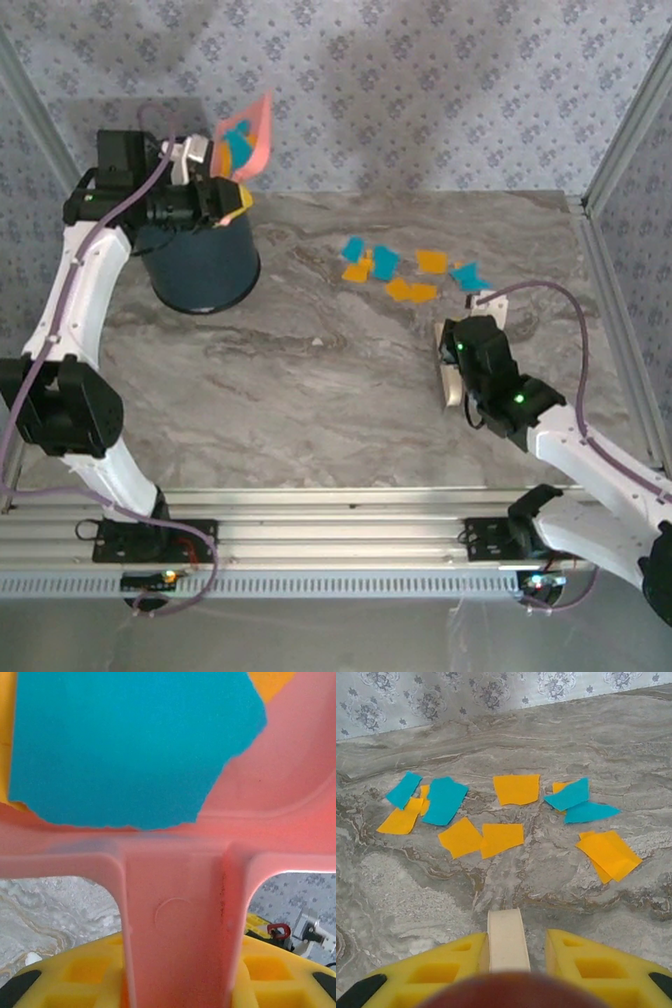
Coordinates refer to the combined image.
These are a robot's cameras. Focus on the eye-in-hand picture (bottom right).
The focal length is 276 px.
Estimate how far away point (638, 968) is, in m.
0.064
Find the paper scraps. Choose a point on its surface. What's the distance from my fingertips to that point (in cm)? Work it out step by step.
Where the fingertips would meet: at (517, 944), depth ≈ 9.3 cm
Paper scraps: at (499, 836), depth ≈ 33.7 cm
Forward = object depth − fingertip depth = 33.7 − 9.3 = 24.4 cm
Right of the fingertips ≈ -1.9 cm
Down from the fingertips ≈ -4.0 cm
Distance = √(forward² + right² + down²) = √(24.4² + (-1.9)² + (-4.0)²) = 24.8 cm
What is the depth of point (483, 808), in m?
0.369
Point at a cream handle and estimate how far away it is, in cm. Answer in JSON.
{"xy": [507, 932], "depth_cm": 10.7}
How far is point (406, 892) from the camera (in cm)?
30.9
